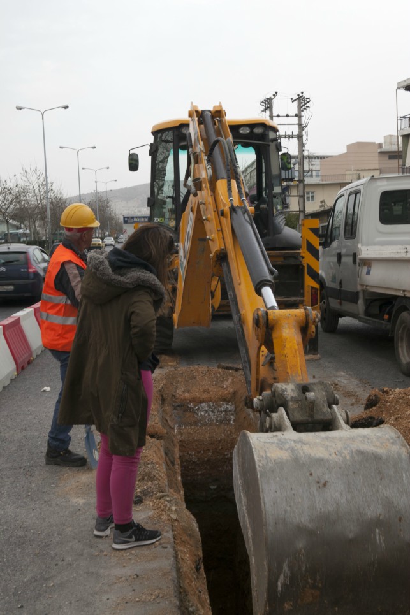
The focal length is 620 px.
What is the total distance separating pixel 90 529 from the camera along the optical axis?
3961 mm

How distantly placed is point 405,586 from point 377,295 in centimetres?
651

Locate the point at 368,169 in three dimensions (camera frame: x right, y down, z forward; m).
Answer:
(20.02, -16.89, 75.69)

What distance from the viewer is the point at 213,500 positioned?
639 centimetres

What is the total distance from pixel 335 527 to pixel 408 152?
164 feet

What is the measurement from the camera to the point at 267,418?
3.07 meters

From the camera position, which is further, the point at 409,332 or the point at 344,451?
the point at 409,332

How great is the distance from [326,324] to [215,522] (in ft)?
19.0

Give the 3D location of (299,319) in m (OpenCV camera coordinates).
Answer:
(0.55, 0.07, 3.62)

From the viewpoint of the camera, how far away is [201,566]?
3.97m

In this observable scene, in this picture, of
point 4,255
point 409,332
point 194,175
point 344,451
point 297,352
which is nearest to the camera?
point 344,451

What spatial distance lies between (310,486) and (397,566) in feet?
1.55

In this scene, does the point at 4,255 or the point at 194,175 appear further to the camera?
the point at 4,255

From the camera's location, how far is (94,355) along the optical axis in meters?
3.56

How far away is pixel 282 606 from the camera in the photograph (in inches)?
101

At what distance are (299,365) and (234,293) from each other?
4.63ft

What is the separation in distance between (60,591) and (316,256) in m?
6.70

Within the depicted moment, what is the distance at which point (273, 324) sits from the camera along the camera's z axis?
3625 millimetres

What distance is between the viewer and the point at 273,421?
299cm

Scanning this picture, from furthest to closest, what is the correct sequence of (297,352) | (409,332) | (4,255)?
1. (4,255)
2. (409,332)
3. (297,352)

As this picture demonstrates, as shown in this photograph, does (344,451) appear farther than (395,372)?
No

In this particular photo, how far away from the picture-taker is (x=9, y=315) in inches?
609

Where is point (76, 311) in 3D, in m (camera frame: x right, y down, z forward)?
(-1.00, 0.03, 4.82)
